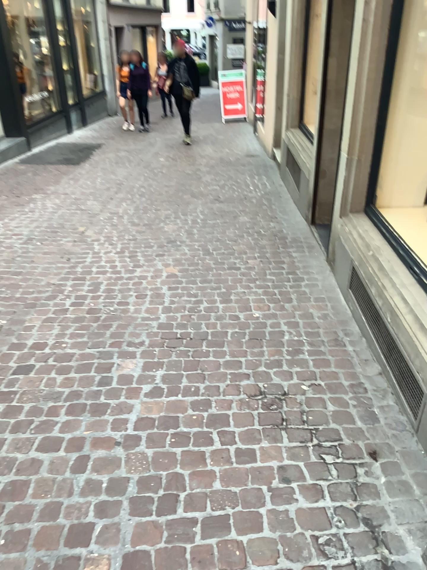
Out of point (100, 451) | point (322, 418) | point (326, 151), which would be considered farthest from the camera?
point (326, 151)

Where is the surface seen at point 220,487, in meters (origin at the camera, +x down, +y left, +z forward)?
(0.77, -0.03, 1.73)

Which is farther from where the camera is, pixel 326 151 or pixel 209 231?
pixel 209 231

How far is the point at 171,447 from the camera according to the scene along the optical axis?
6.34 feet

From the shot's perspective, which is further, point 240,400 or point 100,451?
point 240,400

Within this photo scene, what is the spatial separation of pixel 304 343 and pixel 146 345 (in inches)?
34.7

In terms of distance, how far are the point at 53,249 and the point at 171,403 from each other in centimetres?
241

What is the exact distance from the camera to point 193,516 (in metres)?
1.62

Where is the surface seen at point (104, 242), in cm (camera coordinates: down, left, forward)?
(-32, 97, 423)

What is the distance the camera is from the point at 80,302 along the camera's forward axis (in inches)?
125

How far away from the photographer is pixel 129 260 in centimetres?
383

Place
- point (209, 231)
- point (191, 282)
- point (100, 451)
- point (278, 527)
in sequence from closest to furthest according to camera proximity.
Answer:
point (278, 527) < point (100, 451) < point (191, 282) < point (209, 231)

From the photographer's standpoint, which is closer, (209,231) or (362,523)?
(362,523)

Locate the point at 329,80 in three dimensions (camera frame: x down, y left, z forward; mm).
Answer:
(-1576, -926, 3754)

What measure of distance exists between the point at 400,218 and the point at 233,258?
1.33m

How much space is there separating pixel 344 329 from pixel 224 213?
2.46 m

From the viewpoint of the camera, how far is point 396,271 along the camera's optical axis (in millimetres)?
2373

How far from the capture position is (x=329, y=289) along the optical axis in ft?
10.5

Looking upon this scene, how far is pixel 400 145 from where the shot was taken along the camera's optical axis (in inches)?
116

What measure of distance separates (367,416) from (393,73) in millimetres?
2019

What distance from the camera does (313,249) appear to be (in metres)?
3.89

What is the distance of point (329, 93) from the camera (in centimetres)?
377

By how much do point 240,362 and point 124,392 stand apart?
2.00 ft
